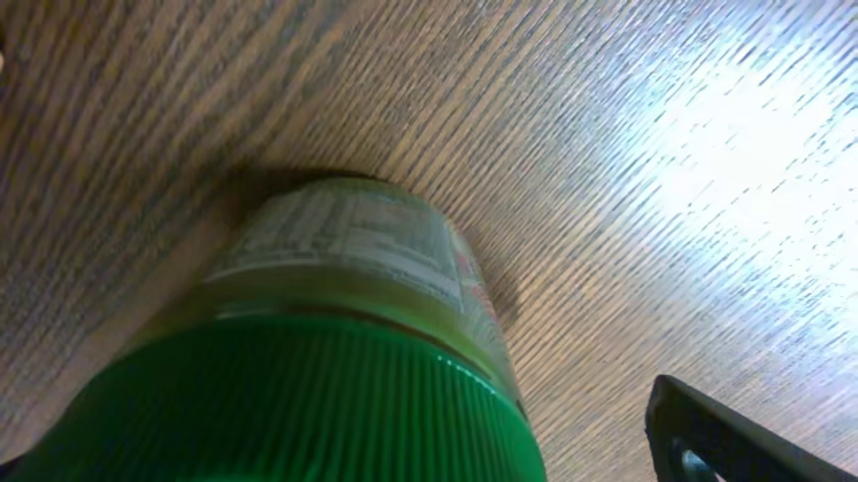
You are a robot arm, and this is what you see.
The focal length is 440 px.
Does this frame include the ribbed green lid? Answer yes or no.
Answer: Yes.
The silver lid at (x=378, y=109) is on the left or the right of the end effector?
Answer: Not visible.
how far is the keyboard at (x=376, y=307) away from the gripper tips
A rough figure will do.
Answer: Keyboard not found.
